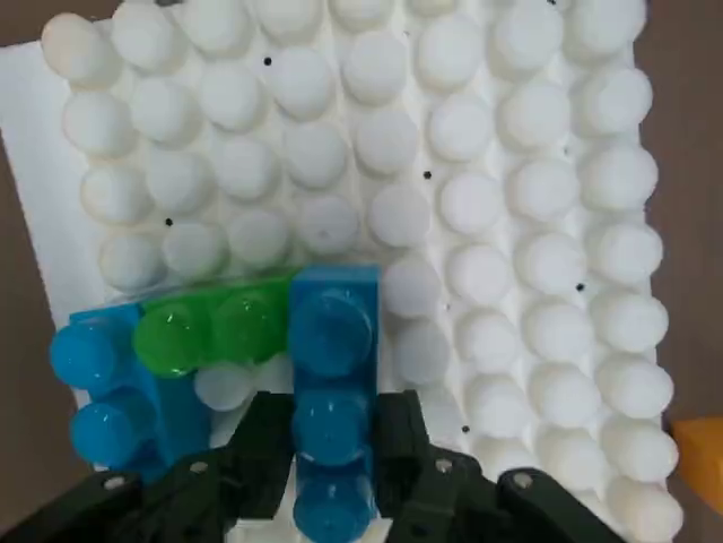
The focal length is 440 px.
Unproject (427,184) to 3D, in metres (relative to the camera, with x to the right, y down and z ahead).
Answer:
(0.029, -0.042, 0.200)

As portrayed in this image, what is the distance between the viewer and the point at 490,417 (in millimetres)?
200

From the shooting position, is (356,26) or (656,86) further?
(656,86)

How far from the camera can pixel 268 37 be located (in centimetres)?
18.9

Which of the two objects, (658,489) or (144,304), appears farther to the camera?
(658,489)

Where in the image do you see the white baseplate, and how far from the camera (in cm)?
(508, 226), 19.7 cm

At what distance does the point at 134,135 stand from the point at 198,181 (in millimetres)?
37

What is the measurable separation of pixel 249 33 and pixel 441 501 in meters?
0.19

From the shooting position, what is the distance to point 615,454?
7.96 inches

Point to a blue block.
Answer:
[333, 390]

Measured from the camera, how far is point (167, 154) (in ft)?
0.63

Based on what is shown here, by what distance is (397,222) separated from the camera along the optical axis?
18.8cm

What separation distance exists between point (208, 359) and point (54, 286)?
122 millimetres

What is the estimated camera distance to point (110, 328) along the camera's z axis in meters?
0.17

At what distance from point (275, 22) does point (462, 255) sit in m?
0.12

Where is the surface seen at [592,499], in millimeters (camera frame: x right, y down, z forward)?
(110, 108, 209)

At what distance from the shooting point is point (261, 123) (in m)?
0.20

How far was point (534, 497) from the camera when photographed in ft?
0.29

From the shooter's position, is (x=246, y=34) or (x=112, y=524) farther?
(x=246, y=34)

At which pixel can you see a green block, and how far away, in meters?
[215,322], 0.161 meters
